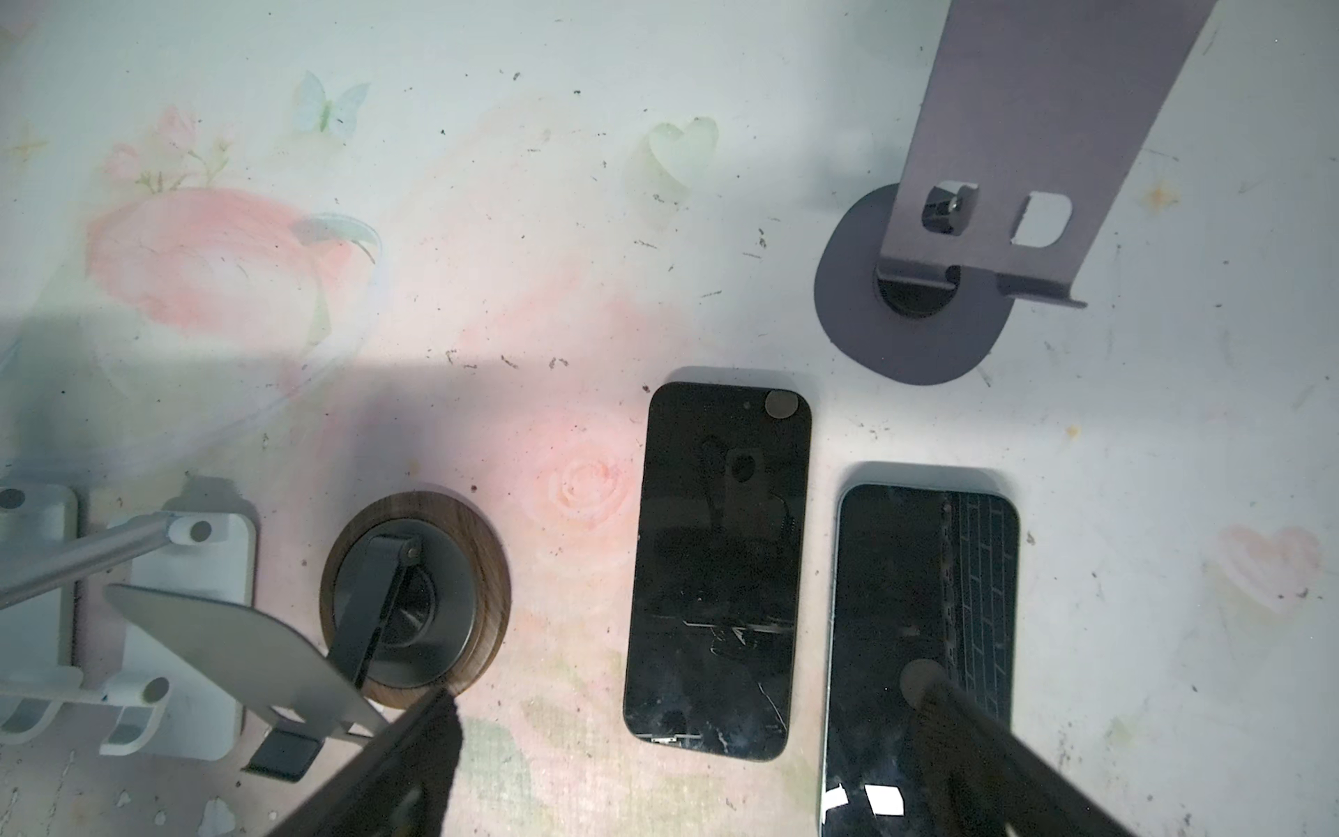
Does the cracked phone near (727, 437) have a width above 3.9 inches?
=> no
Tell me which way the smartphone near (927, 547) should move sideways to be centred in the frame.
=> left
